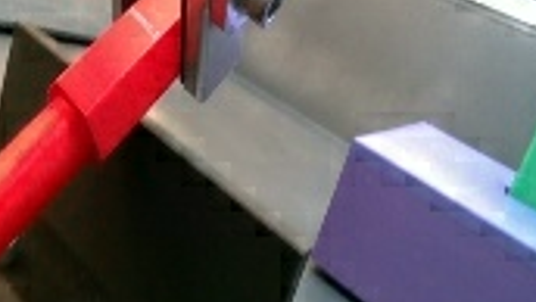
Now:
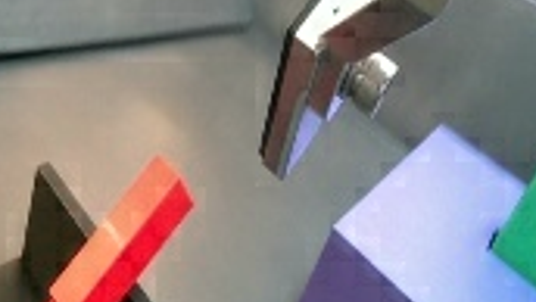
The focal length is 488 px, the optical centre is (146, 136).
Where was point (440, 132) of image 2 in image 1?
[425, 125]
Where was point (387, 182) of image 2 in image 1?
[392, 132]
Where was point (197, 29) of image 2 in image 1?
hidden
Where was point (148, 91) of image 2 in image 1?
hidden
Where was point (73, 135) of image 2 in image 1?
hidden
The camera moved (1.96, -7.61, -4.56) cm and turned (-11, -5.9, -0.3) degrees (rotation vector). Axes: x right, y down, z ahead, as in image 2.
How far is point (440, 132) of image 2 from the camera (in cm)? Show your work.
Same point in image 1: (425, 125)
Lens distortion: small
Without the rotation = (425, 125) rotated by (11, 5.9, 0.3) degrees = (504, 27)
Parallax in y = 27 − 132 = -105 px
Pixels from centre = 27 − 136 = -109 px
Depth = (focal length × move down − pixels from centre × move ahead) / parallax = (488 × (-7.61) − (-109) × (-4.56)) / (-105) = (-3713.68 − 497.04) / (-105) = -4210.72 / (-105) = 40.1 cm
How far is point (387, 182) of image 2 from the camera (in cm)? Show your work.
Same point in image 1: (392, 132)
Lens distortion: small, but non-square pixels can throw off triangulation
Depth ≈ 31.1 cm
